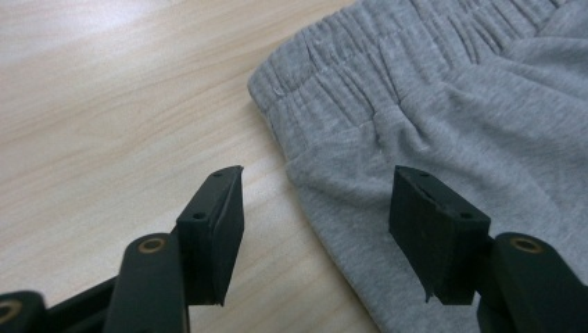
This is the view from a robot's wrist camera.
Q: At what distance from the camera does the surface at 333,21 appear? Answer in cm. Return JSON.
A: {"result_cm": 15.7}
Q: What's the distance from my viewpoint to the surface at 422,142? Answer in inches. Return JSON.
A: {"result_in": 5.5}
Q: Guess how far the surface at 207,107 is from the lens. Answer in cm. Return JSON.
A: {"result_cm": 14.7}
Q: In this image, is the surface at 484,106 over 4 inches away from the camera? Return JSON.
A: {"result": true}
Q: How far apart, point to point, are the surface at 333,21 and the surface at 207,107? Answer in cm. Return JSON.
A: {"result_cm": 7.9}
